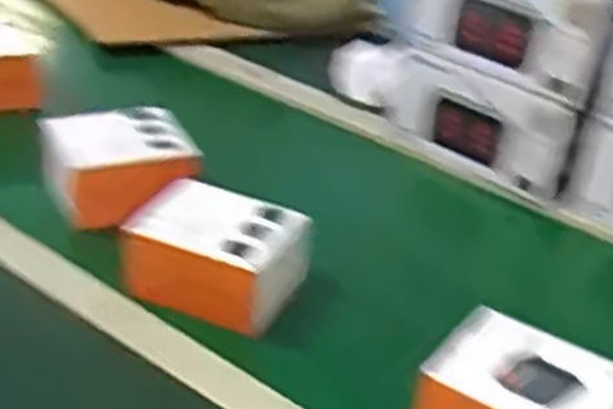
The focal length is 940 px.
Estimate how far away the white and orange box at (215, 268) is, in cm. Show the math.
Opposite edges: (123, 225), (301, 284)
Physical size: about 15.3 cm
Apparent size = sqrt((301 - 123)^2 + (284 - 225)^2) = 188 px
Distance from the camera = focal length * physical size / apparent size = 940 * 15.3 / 188 = 76.5 cm
